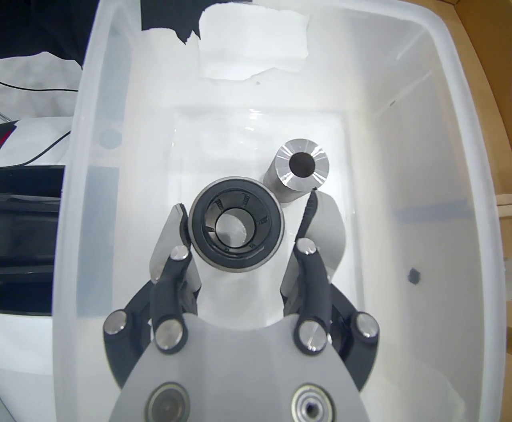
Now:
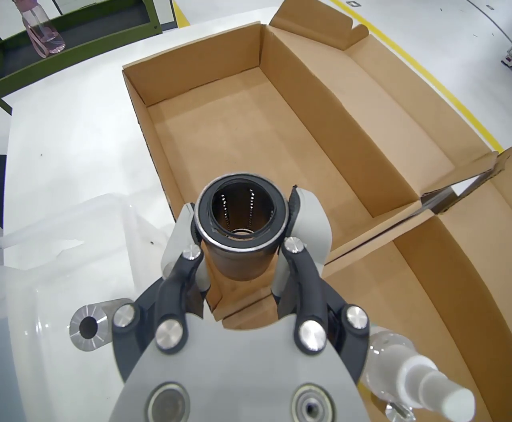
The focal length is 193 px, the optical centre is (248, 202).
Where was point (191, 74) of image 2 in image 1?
out of view
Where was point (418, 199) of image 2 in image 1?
out of view
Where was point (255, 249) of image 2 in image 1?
moved
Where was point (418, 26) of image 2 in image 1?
out of view
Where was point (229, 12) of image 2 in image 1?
out of view
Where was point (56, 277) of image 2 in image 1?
[206, 113]
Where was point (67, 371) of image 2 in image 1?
hidden
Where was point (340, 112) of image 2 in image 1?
out of view
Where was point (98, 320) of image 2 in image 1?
[318, 161]
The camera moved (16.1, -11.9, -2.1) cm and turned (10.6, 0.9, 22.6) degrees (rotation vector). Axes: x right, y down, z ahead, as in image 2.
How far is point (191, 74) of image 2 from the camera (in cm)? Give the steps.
Same point in image 1: out of view, so can't triangulate
Estimated depth ≈ 28.3 cm
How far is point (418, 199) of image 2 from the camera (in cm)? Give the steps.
Same point in image 1: out of view, so can't triangulate
Estimated depth ≈ 16.6 cm
